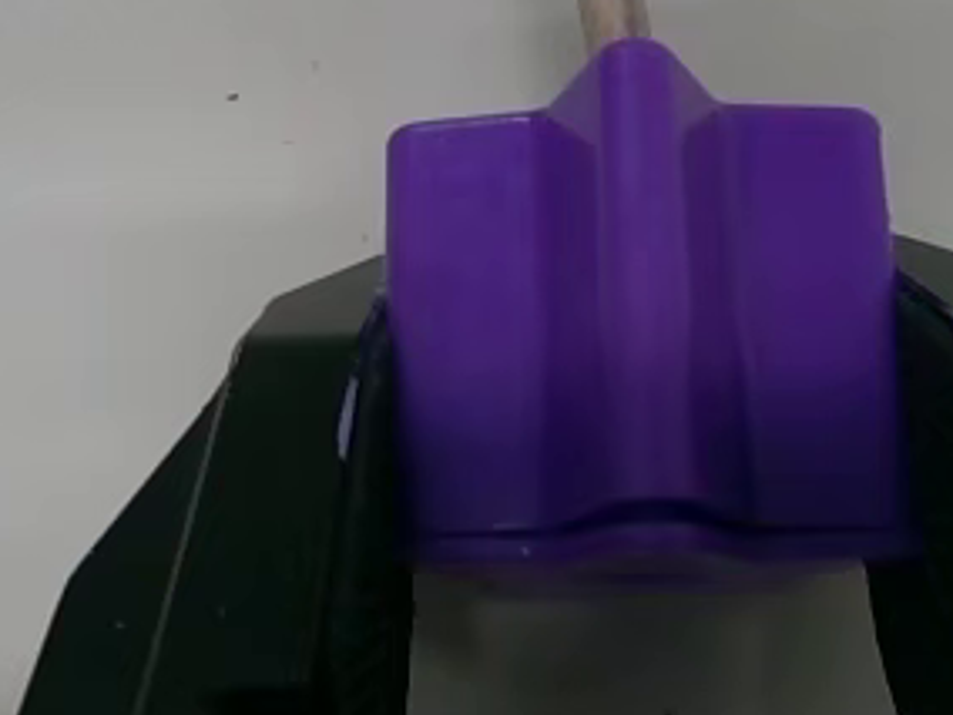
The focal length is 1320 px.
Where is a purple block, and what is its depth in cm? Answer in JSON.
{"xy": [639, 266], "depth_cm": 7.5}
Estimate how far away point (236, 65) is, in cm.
10.8
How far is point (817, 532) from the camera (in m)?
0.07
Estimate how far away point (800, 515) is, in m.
0.07
